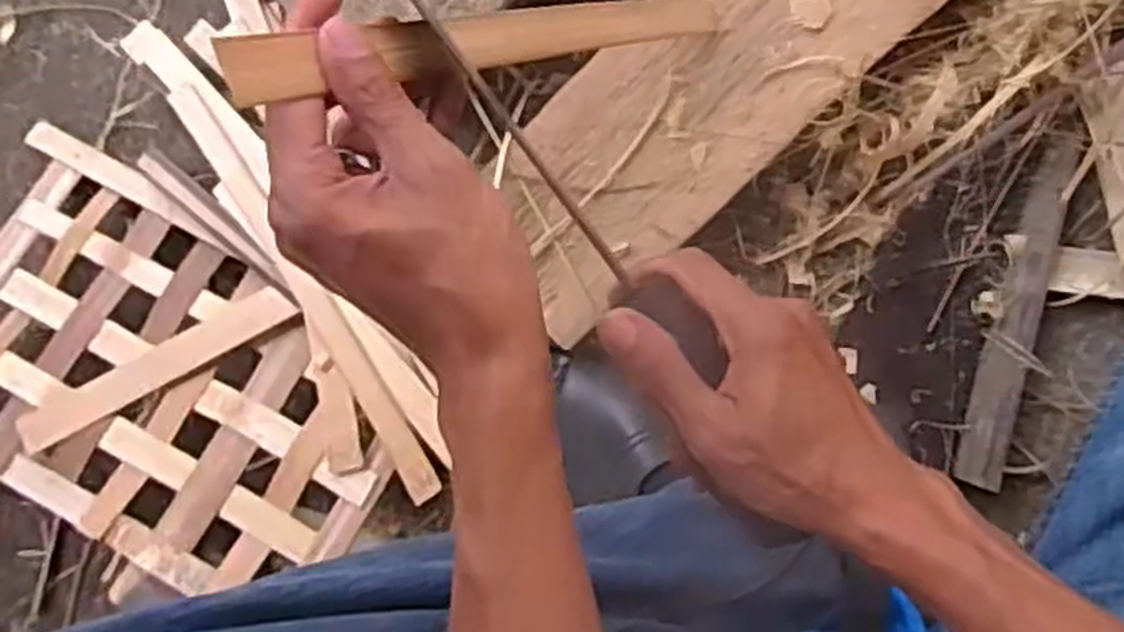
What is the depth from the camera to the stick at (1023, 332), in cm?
60.5
